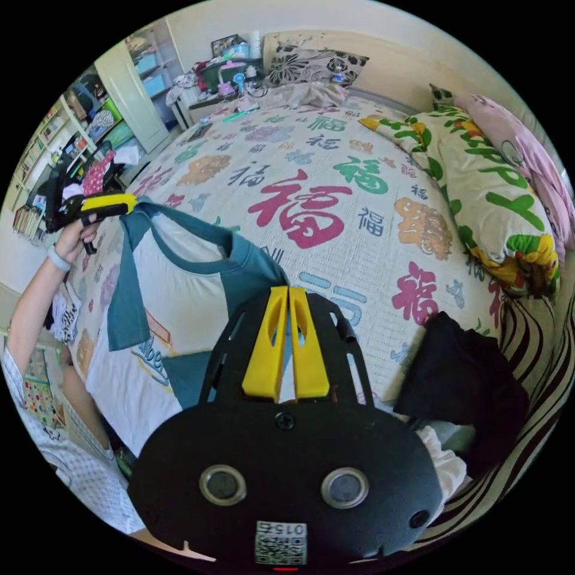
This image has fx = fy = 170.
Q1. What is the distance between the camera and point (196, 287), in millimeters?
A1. Roughly 271 mm.

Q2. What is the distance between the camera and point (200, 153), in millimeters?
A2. Roughly 415 mm.

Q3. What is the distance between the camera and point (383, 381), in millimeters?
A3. Roughly 214 mm.

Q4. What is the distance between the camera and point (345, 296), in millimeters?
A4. Roughly 251 mm.

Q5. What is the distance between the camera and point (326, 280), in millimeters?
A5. Roughly 259 mm.

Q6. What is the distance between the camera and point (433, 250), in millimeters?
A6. Roughly 266 mm.

